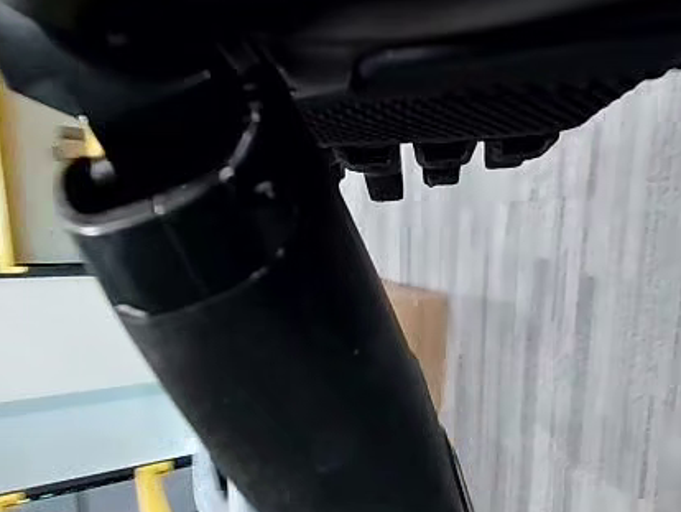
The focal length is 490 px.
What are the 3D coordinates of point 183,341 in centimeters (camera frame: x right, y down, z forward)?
(-2.4, 1.3, 7.8)

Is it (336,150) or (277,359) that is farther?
(336,150)

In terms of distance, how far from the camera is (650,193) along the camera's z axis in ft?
2.217

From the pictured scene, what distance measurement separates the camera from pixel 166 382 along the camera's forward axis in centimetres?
8.5

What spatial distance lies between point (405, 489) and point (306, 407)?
2.8 cm

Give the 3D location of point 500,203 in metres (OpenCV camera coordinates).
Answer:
(0.318, -0.105, 0.967)

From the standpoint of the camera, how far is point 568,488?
2.573ft

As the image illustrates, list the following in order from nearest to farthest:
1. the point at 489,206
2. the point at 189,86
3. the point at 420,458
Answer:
1. the point at 189,86
2. the point at 420,458
3. the point at 489,206

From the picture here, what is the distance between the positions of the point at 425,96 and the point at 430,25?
13 mm

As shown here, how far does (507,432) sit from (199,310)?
98.0 centimetres

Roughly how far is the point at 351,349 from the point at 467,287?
39.89 inches

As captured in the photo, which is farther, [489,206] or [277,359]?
[489,206]

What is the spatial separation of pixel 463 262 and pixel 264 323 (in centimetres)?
103.3

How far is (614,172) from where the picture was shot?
731mm

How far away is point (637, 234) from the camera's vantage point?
2.268 ft

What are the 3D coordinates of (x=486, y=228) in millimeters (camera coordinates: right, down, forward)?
(300, -59, 1003)

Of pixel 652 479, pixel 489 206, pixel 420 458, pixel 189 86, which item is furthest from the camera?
pixel 489 206

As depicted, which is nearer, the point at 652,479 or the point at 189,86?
the point at 189,86

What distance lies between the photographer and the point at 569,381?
79.2 cm

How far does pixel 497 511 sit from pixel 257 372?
105.3cm

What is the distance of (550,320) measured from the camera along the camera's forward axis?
835 millimetres

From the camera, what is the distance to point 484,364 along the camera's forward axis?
99.4 cm

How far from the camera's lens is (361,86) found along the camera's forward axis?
7.3cm
